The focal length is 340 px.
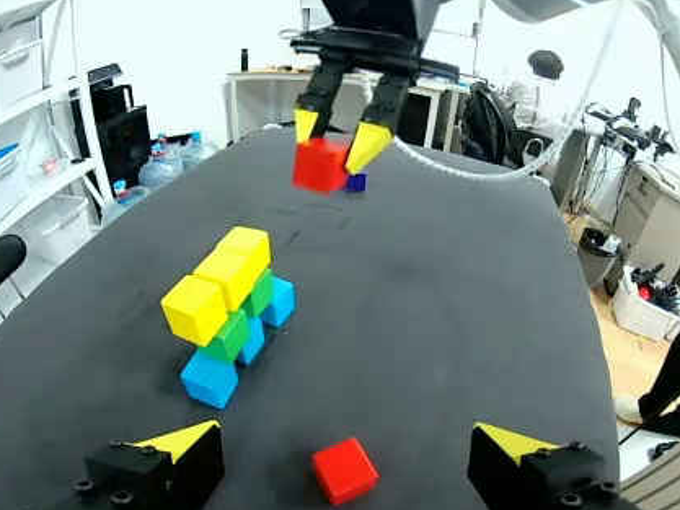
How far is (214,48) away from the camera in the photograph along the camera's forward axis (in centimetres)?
228.2

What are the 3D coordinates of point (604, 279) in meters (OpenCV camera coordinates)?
(1.567, 0.085, 1.601)

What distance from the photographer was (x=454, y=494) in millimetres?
180

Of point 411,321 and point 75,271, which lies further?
point 75,271

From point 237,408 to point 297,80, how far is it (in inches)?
135.79

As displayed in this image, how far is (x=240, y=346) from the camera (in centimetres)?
24.0

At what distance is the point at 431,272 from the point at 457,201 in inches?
8.32

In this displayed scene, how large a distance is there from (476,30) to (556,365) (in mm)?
3055

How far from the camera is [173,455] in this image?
67 mm

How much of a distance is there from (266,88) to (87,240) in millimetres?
2362

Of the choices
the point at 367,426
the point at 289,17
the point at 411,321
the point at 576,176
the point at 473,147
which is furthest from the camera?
the point at 289,17

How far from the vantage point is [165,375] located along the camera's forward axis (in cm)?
25.0

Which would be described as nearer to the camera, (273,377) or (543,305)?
(273,377)

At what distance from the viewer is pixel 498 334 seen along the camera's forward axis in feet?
0.997

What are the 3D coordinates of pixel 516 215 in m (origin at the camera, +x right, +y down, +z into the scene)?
(0.289, -0.072, 0.514)

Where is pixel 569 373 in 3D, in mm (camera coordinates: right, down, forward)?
(223, 107, 262)

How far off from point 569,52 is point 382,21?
299.5 centimetres

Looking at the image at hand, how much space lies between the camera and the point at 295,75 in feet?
7.846

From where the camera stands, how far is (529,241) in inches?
17.75

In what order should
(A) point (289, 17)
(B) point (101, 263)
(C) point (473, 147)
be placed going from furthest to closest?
(A) point (289, 17), (C) point (473, 147), (B) point (101, 263)

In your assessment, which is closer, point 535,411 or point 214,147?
point 535,411

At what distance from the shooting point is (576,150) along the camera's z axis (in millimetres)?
2050

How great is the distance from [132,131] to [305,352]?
1.853m
